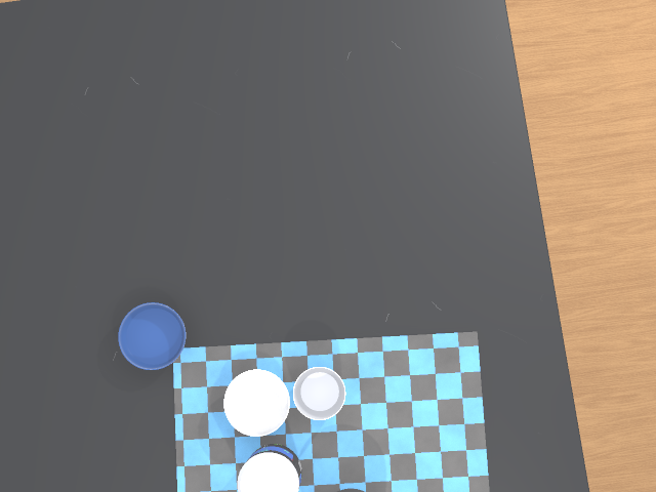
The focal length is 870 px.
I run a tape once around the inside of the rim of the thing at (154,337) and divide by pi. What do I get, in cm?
8.6
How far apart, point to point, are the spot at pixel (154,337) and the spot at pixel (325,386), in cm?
23.8
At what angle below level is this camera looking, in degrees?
83
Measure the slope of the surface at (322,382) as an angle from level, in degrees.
0
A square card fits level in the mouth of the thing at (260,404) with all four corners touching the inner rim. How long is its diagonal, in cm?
8.3
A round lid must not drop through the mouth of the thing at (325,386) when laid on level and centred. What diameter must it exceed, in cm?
6.5
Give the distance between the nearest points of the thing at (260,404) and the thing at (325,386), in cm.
0.8
